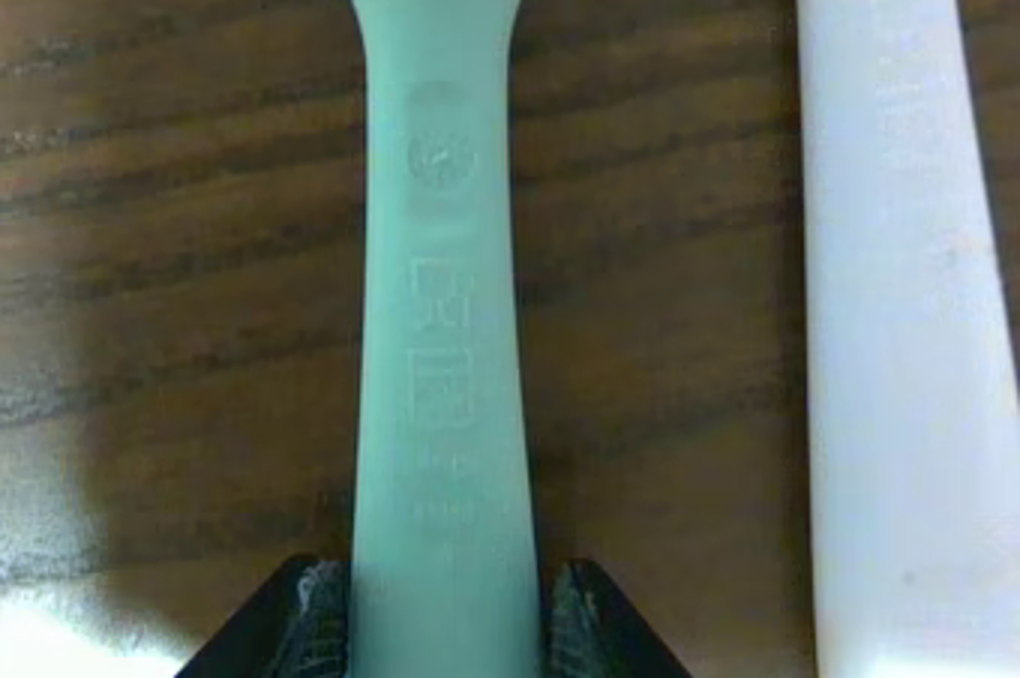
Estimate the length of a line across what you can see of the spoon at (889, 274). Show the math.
Actual span: about 1.7 cm
Endpoints: (809, 279), (998, 268)
Span in the image = sqrt((998 - 809)^2 + (279 - 268)^2) = 189 px
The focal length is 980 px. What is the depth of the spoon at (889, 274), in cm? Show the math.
Depth = focal length * actual span / span in the image = 980 * 1.7 / 189 = 8.8 cm
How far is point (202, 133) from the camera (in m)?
0.09
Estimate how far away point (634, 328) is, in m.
0.09
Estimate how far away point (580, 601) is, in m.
0.09
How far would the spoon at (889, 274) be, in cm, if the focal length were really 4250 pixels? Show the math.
Depth = focal length * actual span / span in the image = 4250 * 1.7 / 189 = 38.2 cm
